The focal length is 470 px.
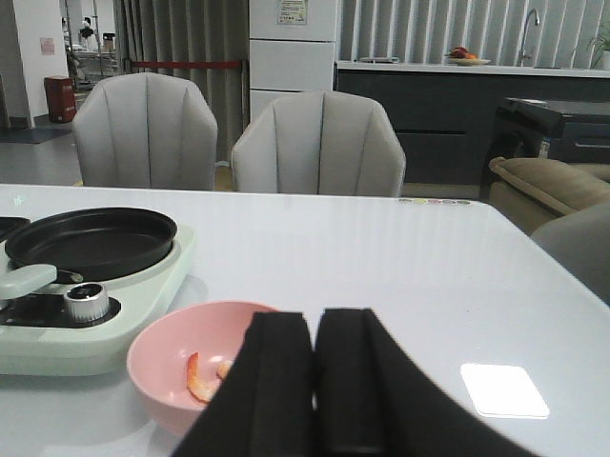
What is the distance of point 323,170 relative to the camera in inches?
54.22

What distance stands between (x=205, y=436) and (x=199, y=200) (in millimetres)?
818

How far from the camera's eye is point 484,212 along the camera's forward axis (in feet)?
2.801

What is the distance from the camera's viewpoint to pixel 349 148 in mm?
1339

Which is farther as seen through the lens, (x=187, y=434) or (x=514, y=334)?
(x=514, y=334)

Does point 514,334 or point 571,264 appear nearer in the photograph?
point 514,334

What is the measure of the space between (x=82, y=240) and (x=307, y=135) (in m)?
0.916

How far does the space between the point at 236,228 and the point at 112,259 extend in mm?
266

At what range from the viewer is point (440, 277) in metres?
0.602

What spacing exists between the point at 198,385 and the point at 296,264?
10.69 inches

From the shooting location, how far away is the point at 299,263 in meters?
0.626

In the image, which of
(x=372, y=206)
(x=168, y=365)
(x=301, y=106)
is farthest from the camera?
(x=301, y=106)

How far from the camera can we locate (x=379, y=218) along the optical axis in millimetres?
808

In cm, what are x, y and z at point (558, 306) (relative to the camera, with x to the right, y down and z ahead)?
(29.4, 10.2, 54.5)

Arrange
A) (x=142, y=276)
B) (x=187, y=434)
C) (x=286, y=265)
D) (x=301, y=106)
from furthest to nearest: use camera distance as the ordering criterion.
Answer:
1. (x=301, y=106)
2. (x=286, y=265)
3. (x=142, y=276)
4. (x=187, y=434)

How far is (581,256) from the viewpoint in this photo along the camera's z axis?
2.223 feet

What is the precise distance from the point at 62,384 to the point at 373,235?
1.548ft

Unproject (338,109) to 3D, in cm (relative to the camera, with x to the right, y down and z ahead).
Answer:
(10.5, -31.2, 136.0)

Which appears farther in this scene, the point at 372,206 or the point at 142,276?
the point at 372,206

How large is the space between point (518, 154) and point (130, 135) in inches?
60.63

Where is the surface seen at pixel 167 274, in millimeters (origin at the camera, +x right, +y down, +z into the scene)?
(-132, 56, 457)

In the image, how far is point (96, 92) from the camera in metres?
1.676

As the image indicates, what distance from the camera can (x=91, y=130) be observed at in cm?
164.7
